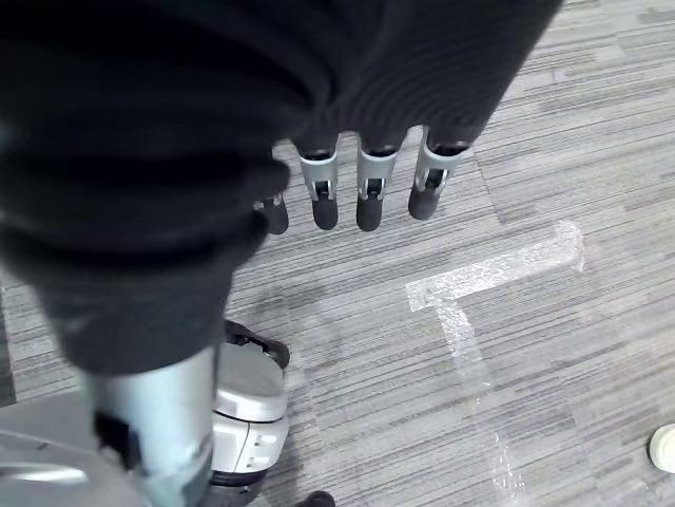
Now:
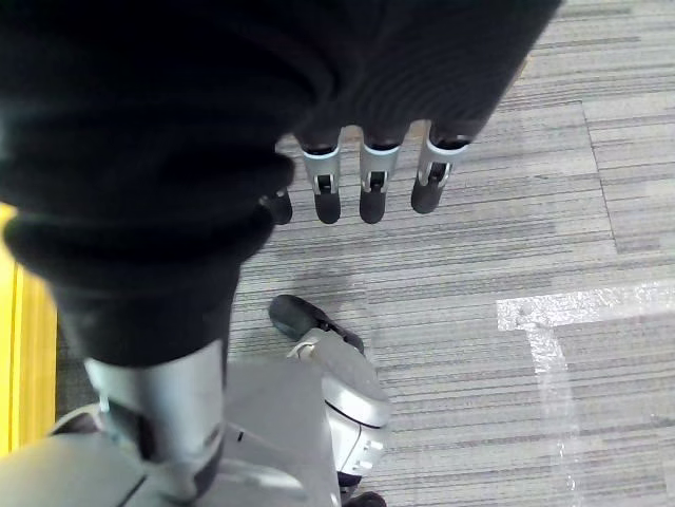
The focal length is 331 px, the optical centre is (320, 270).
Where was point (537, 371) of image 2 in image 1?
[449, 341]
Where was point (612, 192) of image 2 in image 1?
[489, 171]
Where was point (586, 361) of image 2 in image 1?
[489, 324]
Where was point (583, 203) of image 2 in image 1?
[466, 184]
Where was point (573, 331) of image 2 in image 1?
[474, 299]
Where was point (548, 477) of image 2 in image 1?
[474, 435]
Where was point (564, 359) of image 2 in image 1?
[470, 326]
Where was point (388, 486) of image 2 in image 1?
[333, 481]
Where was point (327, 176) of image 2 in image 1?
on the gripper
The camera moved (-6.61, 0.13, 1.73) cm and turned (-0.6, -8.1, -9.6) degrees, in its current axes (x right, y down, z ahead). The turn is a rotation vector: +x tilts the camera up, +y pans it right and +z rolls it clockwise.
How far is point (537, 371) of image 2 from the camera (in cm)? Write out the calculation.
Same point in image 1: (449, 341)
Lens distortion: small
Corrected for the turn = (449, 341) rotated by (0.6, 8.1, 9.6) degrees = (491, 368)
Shift in x = 491 − 537 = -46 px
Pixels from centre = 491 − 320 = 171 px
Depth = (focal length × move right − pixels from centre × move ahead) ÷ shift = (331 × (-6.61) − 171 × 1.73) ÷ (-46) = (-2187.91 − 295.83) ÷ (-46) = -2483.74 ÷ (-46) = 54.0 cm
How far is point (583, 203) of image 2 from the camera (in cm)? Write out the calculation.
Same point in image 1: (466, 184)
Lens distortion: small
Corrected for the turn = (466, 184) rotated by (0.6, 8.1, 9.6) degrees = (540, 205)
Shift in x = 540 − 583 = -43 px
Pixels from centre = 540 − 320 = 220 px
Depth = (focal length × move right − pixels from centre × move ahead) ÷ shift = (331 × (-6.61) − 220 × 1.73) ÷ (-43) = (-2187.91 − 380.6) ÷ (-43) = -2568.51 ÷ (-43) = 59.7 cm
